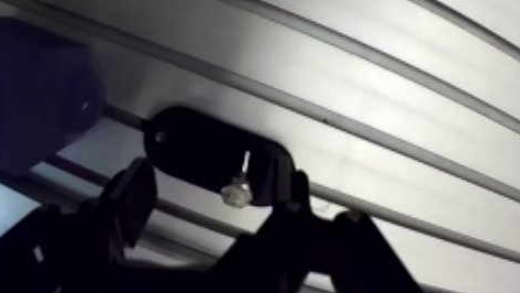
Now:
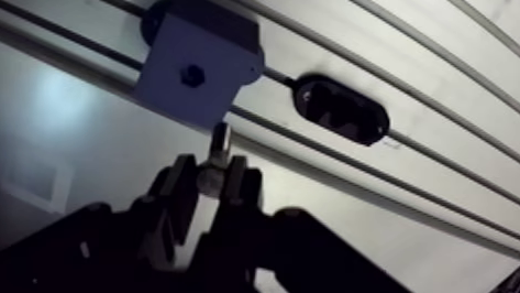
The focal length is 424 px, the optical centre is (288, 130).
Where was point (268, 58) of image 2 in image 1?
[110, 91]
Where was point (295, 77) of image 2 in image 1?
[146, 115]
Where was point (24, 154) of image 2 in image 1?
out of view
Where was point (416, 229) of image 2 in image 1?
out of view
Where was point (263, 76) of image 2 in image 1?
[104, 118]
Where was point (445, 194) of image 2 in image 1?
[426, 275]
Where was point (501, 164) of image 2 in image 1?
[502, 213]
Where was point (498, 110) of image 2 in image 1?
[472, 126]
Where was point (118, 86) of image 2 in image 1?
out of view
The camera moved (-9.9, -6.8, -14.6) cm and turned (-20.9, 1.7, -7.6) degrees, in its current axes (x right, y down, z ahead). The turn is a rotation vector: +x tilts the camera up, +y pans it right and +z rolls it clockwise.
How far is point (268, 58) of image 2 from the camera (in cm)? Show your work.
Match in image 1: (110, 91)
Lens distortion: too large to triangulate
Estimated depth ≈ 38.0 cm
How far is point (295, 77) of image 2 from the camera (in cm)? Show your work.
Match in image 1: (146, 115)
Lens distortion: too large to triangulate
Estimated depth ≈ 39.1 cm
